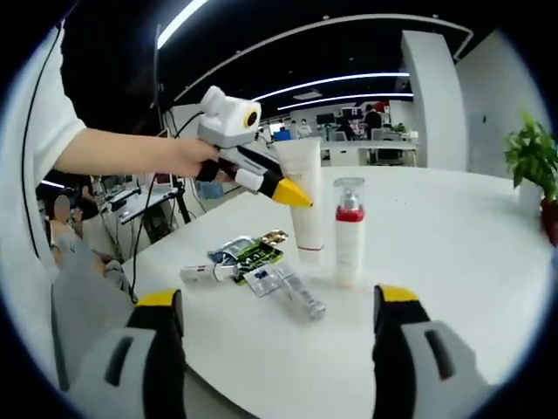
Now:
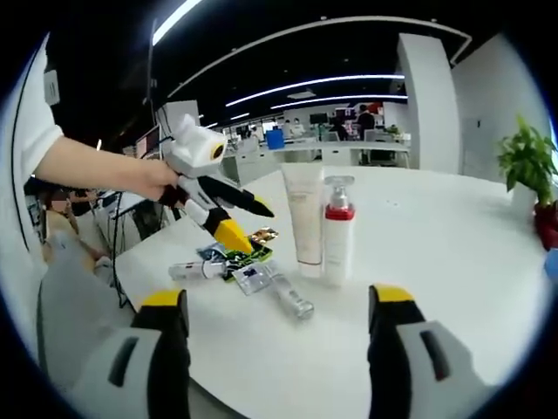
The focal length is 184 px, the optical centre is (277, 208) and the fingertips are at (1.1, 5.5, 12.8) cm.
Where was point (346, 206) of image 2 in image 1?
[356, 208]
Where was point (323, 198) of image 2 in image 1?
[333, 200]
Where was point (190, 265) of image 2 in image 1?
[202, 268]
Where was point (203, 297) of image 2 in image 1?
[214, 299]
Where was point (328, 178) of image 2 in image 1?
[338, 180]
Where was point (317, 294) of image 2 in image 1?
[328, 294]
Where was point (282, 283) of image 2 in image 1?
[293, 284]
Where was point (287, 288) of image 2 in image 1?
[298, 289]
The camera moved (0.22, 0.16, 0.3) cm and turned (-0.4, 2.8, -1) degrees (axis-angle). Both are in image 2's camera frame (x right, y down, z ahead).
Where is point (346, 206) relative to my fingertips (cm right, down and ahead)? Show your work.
Match in image 1: (356, 208)
Lens distortion: small
With the camera's turn undone = (356, 208) rotated by (0.4, -2.8, 1) degrees = (346, 208)
Disparity in y = 208 - 206 = 2 px, too small to triangulate
Estimated depth ≈ 21.4 cm
Right of the camera ≈ 8.5 cm
Down from the camera ≈ -0.2 cm
Offset = (right, down, depth) - fingertips = (8.5, -0.2, 21.4) - (1.1, 5.5, 12.8) = (7.4, -5.7, 8.6) cm
Would the fingertips close on that exact spot? no
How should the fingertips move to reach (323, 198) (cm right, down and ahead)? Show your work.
Match in image 1: (333, 200)
Lens distortion: small
With the camera's turn undone = (333, 200) rotated by (0.4, -2.8, 1) degrees = (323, 200)
Disparity in y = 200 - 198 = 2 px, too small to triangulate
Estimated depth ≈ 23.4 cm
Right of the camera ≈ 6.0 cm
Down from the camera ≈ -1.3 cm
Offset = (right, down, depth) - fingertips = (6.0, -1.3, 23.4) - (1.1, 5.5, 12.8) = (4.9, -6.8, 10.6) cm
Would the fingertips close on that exact spot? no
